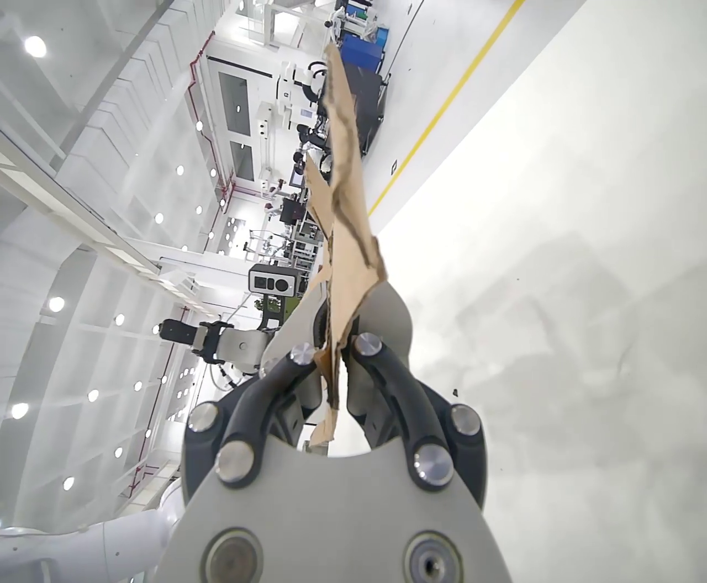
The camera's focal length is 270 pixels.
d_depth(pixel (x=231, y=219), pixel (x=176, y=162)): 4.4ft
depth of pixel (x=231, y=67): 18.3ft
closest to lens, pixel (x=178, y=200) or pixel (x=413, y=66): pixel (x=413, y=66)
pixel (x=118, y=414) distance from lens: 15.0ft
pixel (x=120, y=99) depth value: 12.0ft
